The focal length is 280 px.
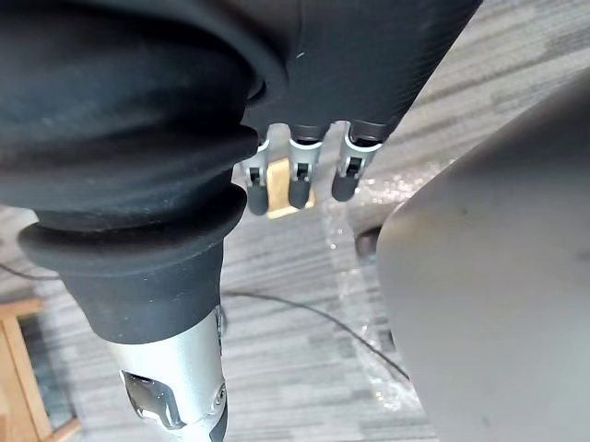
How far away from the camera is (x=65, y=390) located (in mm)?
814

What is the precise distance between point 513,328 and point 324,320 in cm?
55.4

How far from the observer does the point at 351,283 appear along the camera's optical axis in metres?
0.602

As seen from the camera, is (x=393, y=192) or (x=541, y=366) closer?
(x=541, y=366)

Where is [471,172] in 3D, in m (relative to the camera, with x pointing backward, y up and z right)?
(-0.104, 0.022, 0.069)

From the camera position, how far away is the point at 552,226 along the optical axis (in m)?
0.078

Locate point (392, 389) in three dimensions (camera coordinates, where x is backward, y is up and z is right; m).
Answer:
(-0.591, -0.338, 0.226)

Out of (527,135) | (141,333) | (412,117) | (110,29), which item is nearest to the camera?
(110,29)

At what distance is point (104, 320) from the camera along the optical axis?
65mm

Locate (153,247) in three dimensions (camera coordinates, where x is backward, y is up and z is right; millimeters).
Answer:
(-52, -3, -25)

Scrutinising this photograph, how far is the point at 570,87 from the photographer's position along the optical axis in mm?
81

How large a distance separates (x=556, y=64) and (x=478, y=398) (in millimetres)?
706

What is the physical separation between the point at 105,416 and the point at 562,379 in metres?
1.041

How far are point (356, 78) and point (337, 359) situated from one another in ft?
2.100

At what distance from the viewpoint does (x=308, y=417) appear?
64.3 cm

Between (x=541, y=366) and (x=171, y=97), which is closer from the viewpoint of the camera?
(x=171, y=97)

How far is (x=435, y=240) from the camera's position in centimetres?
11.7

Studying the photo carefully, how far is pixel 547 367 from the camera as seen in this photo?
8.4 centimetres

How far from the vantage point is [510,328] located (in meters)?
0.092

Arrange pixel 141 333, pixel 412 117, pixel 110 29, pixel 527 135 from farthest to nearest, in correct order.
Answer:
pixel 412 117
pixel 527 135
pixel 141 333
pixel 110 29

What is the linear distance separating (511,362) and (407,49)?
10.3 cm

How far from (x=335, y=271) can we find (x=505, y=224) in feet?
1.728

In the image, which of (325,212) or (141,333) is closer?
(141,333)
